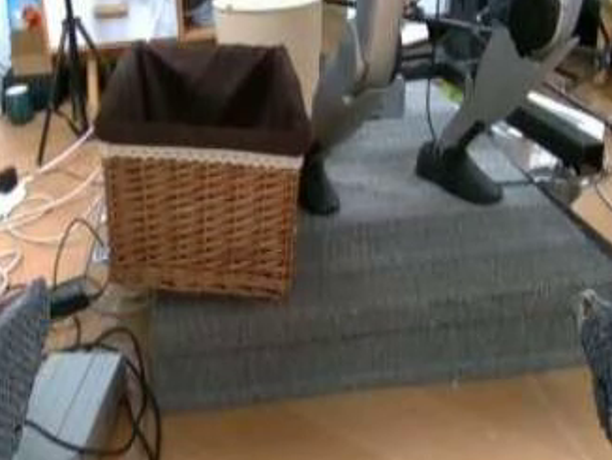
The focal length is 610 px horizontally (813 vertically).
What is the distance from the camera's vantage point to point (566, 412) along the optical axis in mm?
946

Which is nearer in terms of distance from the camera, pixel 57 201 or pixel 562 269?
pixel 562 269

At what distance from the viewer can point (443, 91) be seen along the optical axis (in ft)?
6.15

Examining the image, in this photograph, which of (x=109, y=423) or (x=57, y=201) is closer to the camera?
(x=109, y=423)

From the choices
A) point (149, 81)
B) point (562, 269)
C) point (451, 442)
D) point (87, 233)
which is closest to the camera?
point (451, 442)

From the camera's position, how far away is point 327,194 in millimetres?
1220

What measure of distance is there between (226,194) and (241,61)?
39.9cm

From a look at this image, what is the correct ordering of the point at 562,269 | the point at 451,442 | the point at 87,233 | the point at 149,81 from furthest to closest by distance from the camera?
the point at 87,233 → the point at 149,81 → the point at 562,269 → the point at 451,442

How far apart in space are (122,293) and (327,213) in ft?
1.42

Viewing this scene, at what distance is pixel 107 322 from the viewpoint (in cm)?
114.5

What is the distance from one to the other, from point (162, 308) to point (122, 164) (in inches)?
7.35

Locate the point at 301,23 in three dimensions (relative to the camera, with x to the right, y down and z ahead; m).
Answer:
(-0.013, -0.327, 1.318)

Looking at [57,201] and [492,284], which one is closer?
[492,284]

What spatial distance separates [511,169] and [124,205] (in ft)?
2.75

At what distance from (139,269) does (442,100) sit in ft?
3.57

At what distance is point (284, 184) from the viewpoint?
918 millimetres

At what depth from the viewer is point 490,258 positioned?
3.511ft

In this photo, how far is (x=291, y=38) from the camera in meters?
1.31

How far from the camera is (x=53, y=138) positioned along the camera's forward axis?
6.517 feet

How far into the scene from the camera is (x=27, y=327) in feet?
0.35

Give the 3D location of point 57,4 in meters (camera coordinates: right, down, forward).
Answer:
(-0.876, -0.595, 2.101)

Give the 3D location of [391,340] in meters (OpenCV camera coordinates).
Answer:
(0.133, 0.131, 0.971)

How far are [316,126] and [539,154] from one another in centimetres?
61.7
